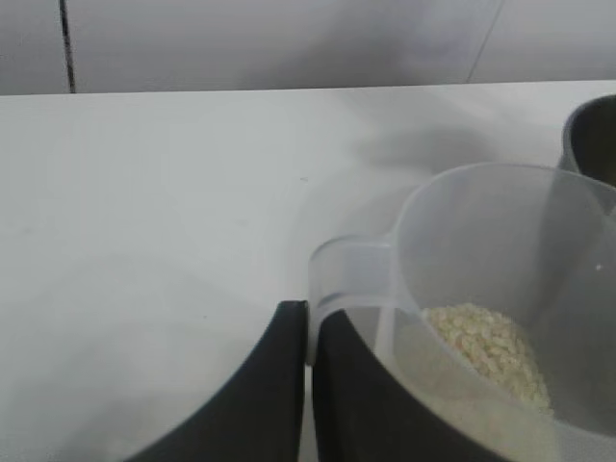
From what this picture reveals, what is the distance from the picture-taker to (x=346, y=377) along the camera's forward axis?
0.275 ft

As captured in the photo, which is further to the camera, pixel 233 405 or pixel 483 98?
pixel 483 98

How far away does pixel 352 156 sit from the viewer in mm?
309

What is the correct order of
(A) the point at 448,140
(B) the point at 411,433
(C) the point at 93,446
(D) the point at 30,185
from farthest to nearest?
(A) the point at 448,140, (D) the point at 30,185, (C) the point at 93,446, (B) the point at 411,433

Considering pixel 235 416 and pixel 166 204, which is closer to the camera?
pixel 235 416

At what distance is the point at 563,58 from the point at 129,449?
561mm

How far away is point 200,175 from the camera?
0.272m

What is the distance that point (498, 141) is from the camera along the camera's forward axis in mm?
356

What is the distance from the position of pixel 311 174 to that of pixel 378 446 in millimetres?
233

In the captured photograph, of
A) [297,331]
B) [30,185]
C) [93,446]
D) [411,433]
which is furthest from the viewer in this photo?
[30,185]

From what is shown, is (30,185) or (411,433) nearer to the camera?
(411,433)

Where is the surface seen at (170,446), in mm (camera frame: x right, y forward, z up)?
(-18, 64, -29)

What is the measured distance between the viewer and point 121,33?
0.373 m

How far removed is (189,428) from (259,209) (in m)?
0.197

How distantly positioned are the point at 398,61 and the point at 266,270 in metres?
0.316

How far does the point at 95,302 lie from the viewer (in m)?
0.205

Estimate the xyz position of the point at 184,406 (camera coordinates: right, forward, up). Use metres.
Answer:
(-0.048, 0.184, -0.069)

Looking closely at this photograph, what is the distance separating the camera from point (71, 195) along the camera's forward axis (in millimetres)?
244

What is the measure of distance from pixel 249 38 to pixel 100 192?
216 mm

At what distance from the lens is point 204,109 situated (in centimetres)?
31.0

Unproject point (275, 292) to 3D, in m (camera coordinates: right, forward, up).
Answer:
(-0.018, 0.226, -0.034)

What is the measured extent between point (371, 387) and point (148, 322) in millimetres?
145

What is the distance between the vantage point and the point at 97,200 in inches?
9.63
